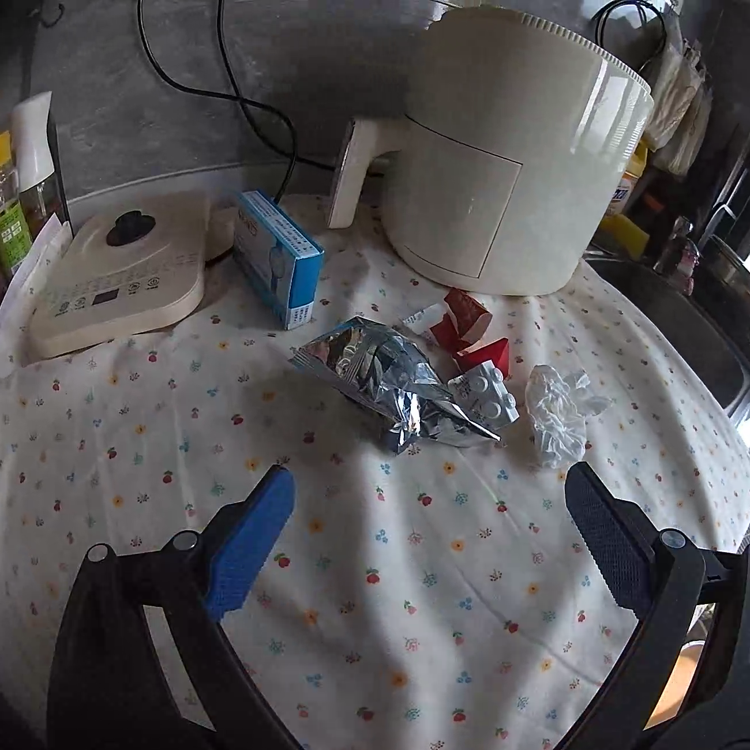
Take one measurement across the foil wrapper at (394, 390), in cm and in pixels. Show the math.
True size ≈ 10.3 cm
Opposite edges: (328, 332), (459, 446)
Apparent size = √((459 − 328)² + (446 − 332)²) = 174 px
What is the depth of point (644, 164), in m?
0.50
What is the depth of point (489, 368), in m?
0.22
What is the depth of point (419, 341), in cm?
26.6
